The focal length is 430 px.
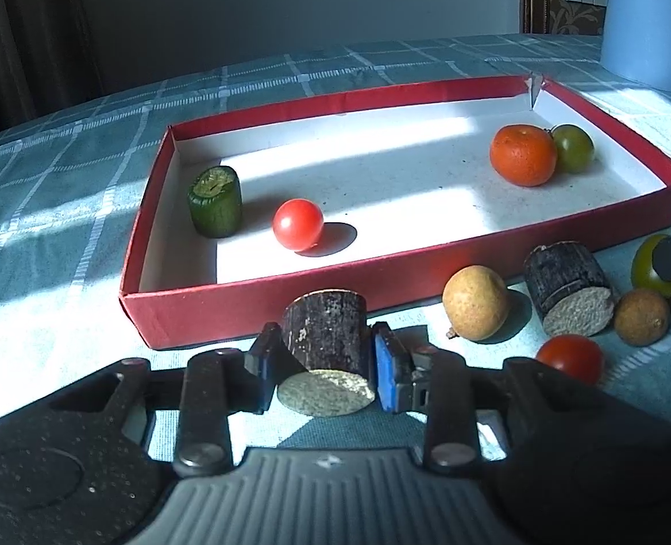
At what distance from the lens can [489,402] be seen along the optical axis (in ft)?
0.292

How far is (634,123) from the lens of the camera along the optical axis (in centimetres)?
31.8

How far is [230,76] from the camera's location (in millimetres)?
516

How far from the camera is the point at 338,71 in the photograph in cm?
45.0

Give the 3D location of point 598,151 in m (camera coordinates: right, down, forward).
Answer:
(0.205, -0.088, 0.276)

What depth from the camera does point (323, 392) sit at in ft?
0.446

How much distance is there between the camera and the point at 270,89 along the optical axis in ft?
1.451

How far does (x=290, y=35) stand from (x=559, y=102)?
0.937 meters

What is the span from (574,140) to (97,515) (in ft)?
1.004

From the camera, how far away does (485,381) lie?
0.300ft

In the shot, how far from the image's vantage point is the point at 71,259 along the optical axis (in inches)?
9.22

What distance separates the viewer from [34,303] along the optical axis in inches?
8.10

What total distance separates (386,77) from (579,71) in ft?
0.894

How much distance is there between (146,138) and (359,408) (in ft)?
1.135

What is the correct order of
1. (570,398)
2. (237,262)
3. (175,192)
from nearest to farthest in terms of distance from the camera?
(570,398)
(237,262)
(175,192)

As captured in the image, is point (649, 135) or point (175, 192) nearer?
point (175, 192)

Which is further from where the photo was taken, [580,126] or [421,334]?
[580,126]

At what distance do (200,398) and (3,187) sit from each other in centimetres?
41.3

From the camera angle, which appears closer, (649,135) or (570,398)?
(570,398)

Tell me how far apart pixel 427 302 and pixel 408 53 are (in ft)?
1.533

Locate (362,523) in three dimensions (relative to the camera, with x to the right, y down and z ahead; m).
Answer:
(0.004, 0.034, 0.050)

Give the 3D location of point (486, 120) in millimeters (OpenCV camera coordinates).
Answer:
(130, -127, 332)

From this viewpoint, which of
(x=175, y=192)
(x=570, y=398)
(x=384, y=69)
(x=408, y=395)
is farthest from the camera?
(x=384, y=69)
